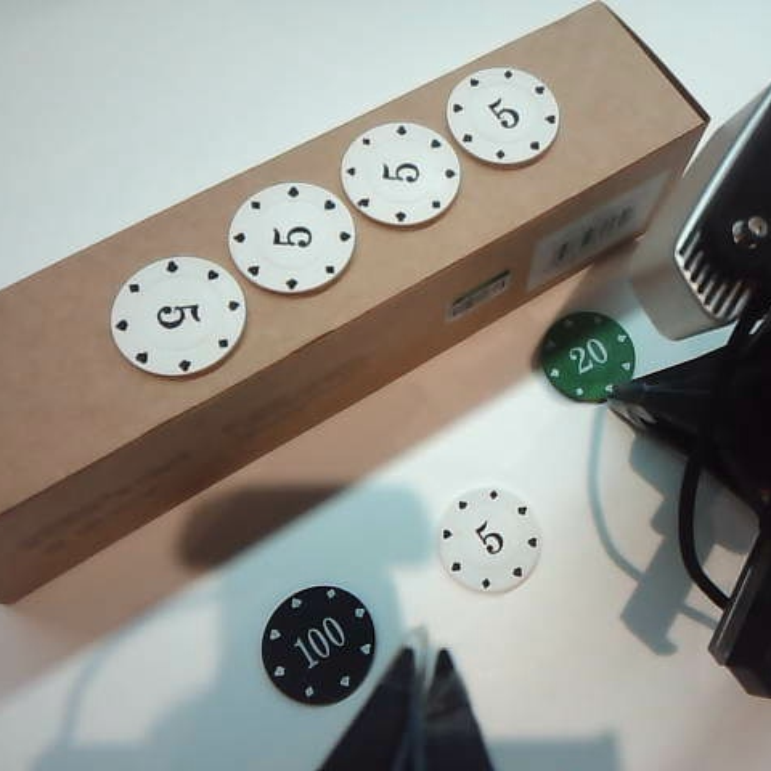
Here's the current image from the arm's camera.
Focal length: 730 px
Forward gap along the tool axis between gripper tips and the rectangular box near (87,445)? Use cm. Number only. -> 10.8
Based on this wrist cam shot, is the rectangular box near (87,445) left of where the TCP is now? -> yes
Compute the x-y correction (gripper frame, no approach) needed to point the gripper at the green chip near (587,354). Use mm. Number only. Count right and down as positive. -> (46, 53)
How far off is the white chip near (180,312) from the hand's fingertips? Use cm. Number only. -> 16.2
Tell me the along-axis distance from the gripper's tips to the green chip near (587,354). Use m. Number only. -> 0.203
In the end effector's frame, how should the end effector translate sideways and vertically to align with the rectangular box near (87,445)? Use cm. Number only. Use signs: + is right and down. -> (-10.6, 3.6)
